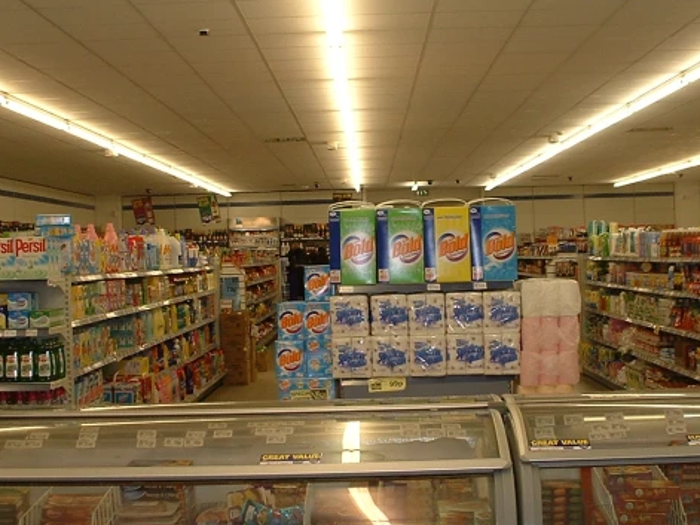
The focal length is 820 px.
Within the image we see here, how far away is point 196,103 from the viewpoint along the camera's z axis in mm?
10371

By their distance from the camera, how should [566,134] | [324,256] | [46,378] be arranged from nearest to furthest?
[46,378]
[566,134]
[324,256]

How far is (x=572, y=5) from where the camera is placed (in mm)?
6764

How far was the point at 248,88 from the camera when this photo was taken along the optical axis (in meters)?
9.65

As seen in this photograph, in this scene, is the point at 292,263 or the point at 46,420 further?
the point at 292,263

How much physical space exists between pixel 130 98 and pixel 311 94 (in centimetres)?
223

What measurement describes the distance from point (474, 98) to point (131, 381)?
18.3ft

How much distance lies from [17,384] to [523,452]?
4.87 meters

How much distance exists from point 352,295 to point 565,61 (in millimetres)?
5321

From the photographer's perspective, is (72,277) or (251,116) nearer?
(72,277)

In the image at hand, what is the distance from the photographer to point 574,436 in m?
2.66

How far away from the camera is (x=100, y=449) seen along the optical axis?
2.83 metres

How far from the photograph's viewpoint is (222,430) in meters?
2.87

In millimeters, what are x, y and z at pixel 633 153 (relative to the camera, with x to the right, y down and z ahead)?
(5997, -2298, 17375)

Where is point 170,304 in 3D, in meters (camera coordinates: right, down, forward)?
(-2.31, 0.53, 10.59)

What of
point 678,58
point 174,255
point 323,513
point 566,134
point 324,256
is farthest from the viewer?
point 324,256

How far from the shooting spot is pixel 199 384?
11734mm

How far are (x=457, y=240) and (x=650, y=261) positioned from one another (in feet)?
23.2

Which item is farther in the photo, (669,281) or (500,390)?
(669,281)

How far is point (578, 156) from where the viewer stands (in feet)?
57.5

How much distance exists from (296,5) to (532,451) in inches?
197

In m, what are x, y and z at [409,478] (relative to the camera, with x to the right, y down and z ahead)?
(0.18, 0.66, 2.54)

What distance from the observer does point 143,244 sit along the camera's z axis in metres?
9.47
